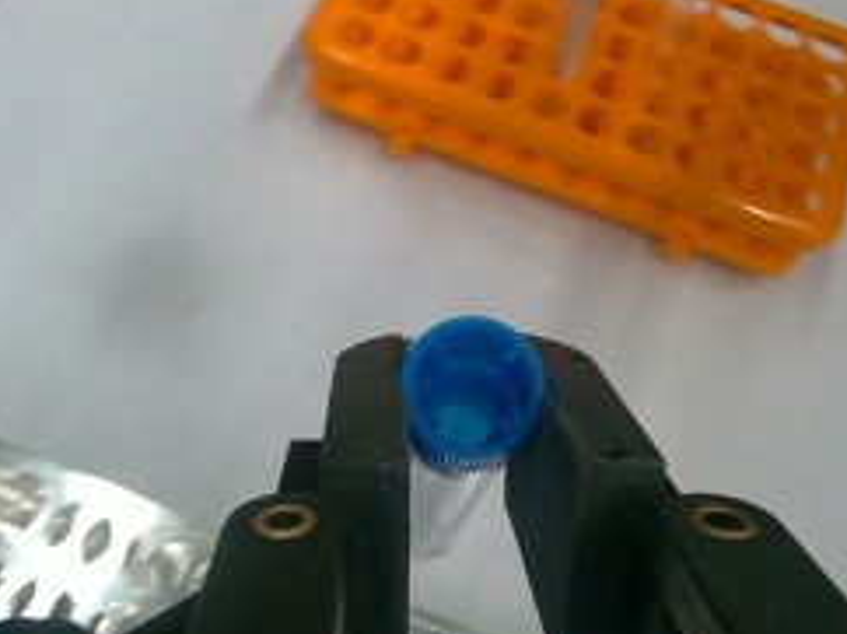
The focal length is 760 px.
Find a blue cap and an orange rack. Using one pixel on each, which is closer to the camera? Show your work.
Blue cap: at (474, 383), depth ≈ 10.0 cm
Orange rack: at (691, 138), depth ≈ 32.1 cm
Depths: 10.0 < 32.1
Closer to the camera: blue cap
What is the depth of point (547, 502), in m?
0.087
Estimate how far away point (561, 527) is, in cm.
8.1
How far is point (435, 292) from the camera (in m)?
0.341
